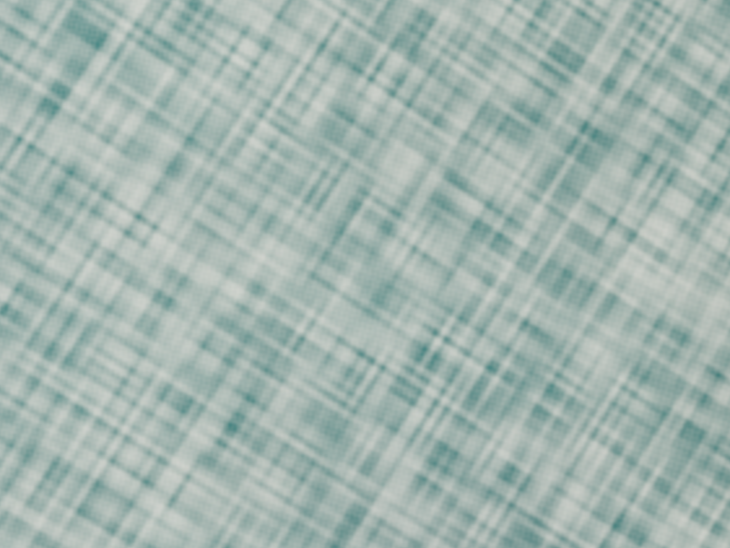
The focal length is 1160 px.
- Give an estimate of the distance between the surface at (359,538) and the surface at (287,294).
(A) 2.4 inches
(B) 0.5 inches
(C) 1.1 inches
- (C)
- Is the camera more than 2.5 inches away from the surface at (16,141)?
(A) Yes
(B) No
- (A)
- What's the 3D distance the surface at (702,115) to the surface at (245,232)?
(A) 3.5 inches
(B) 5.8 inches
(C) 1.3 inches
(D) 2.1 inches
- (D)
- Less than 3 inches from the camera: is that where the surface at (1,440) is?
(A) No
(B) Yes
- (A)
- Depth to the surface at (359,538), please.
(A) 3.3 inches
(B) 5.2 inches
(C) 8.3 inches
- (B)
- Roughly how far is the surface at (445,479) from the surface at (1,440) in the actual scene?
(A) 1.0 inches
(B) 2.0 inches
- (B)
